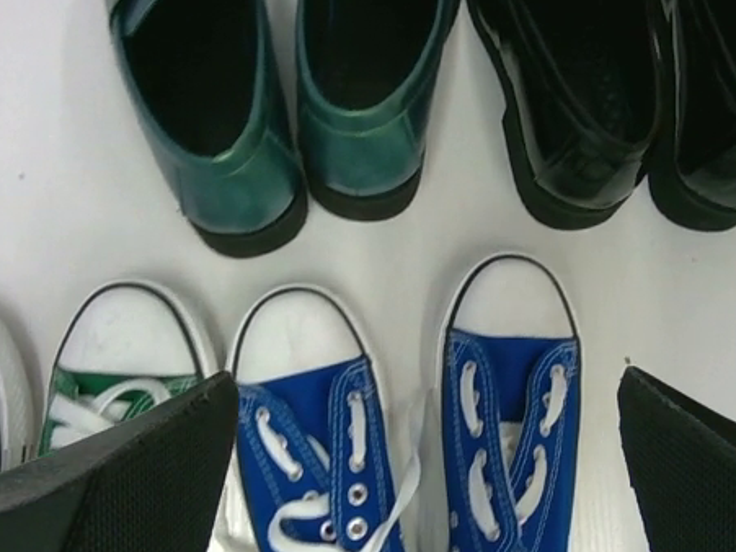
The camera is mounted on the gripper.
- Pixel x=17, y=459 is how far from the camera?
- ~14.2 inches.
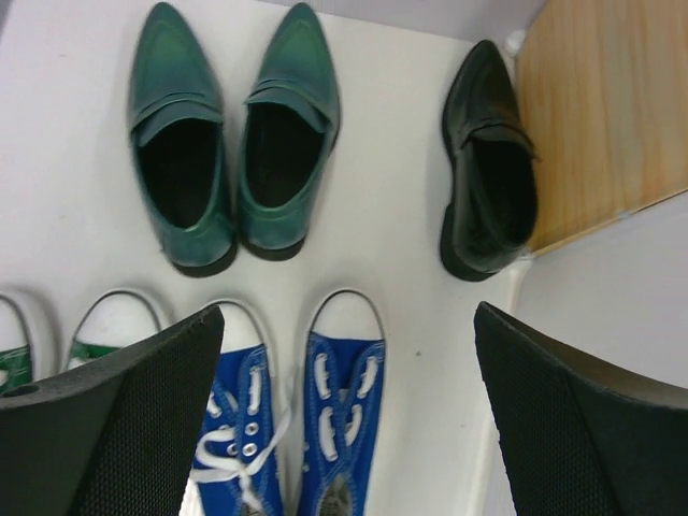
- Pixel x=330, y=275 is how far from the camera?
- ~18.1 inches.
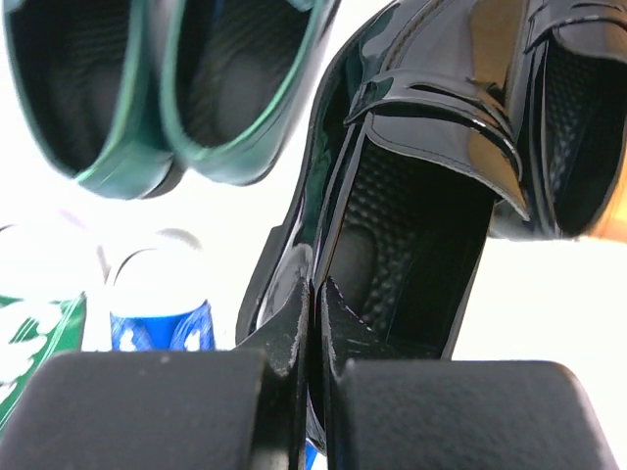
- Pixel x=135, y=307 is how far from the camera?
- ~11.0 inches.
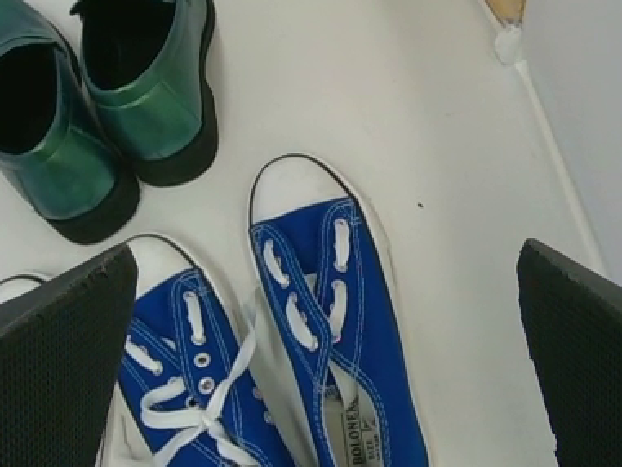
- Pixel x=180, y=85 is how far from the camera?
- ~18.3 inches.
